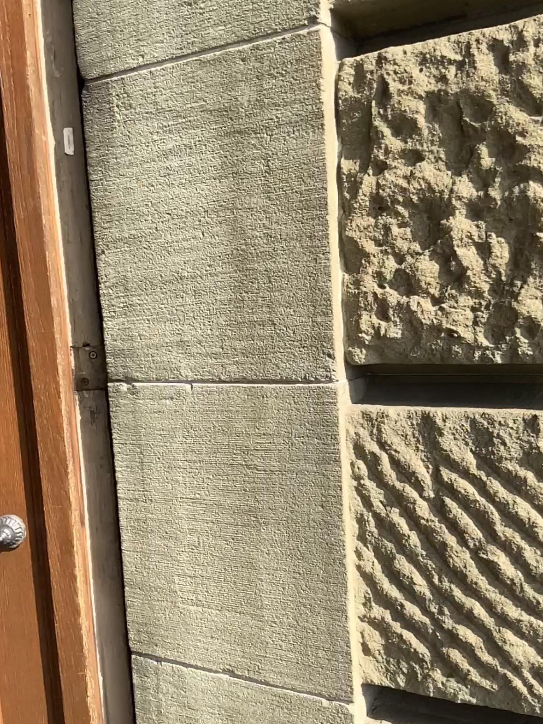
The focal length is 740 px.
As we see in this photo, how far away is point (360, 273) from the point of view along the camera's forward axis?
3.58 ft

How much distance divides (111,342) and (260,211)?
368 millimetres

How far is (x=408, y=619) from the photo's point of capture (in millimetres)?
1116

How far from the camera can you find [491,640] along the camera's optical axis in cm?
106

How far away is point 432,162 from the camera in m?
1.03

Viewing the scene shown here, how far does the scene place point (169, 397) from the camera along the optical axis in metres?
1.25

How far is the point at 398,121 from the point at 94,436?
30.6 inches

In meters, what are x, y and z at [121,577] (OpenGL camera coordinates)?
(-0.28, -0.40, -1.34)

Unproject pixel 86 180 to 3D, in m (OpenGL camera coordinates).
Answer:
(-0.32, 0.32, -1.28)

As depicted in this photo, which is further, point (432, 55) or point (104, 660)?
point (104, 660)

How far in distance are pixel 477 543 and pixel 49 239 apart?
0.86 metres

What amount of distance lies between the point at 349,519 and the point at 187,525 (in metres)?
0.29

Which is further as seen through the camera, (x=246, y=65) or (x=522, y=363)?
(x=246, y=65)

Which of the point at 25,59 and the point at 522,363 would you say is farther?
the point at 25,59

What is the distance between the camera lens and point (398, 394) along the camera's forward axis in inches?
44.5

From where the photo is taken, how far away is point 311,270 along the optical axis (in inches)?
43.4

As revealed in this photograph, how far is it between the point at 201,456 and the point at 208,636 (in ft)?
1.05

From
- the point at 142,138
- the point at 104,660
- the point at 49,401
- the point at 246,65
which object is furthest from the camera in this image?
the point at 104,660

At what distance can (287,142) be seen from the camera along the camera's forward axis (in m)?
1.09

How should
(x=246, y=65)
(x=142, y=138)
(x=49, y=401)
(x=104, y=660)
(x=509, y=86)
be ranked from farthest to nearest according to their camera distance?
(x=104, y=660) > (x=49, y=401) > (x=142, y=138) > (x=246, y=65) > (x=509, y=86)

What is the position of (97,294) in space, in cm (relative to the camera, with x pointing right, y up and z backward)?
(-31, 12, -131)

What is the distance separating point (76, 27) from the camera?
1.25 meters

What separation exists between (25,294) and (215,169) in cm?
41
